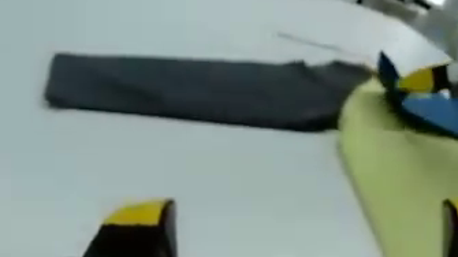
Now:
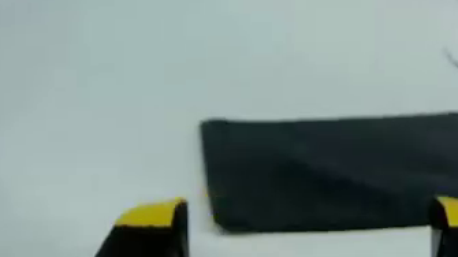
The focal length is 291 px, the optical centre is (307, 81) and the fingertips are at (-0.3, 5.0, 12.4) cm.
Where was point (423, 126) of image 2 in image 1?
[222, 68]
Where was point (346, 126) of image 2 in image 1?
[157, 63]
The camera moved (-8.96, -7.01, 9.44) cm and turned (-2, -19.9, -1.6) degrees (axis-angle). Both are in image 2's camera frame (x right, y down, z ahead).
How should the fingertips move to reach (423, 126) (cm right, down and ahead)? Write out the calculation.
Same point in image 1: (222, 68)
Lens distortion: too large to triangulate
Depth by eye: about 25.2 cm
Right of the camera: about 10.7 cm
Down from the camera: about 4.2 cm
From the fingertips = (right, down, depth) - fingertips = (10.7, 4.2, 25.2) - (-0.3, 5.0, 12.4) = (11.0, -0.8, 12.8) cm
Would closing now pinch that exact spot? no
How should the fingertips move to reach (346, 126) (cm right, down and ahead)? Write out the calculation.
Same point in image 1: (157, 63)
Lens distortion: too large to triangulate
Depth by eye: about 23.1 cm
Right of the camera = (x - centre x) * depth / focal length = (346 - 307) * 23.1 / 291 = 3.1 cm
Down from the camera = (y - centre y) * depth / focal length = (126 - 81) * 23.1 / 291 = 3.6 cm
From the fingertips = (right, down, depth) - fingertips = (3.1, 3.6, 23.1) - (-0.3, 5.0, 12.4) = (3.4, -1.4, 10.7) cm
Would closing now pinch that exact spot? no
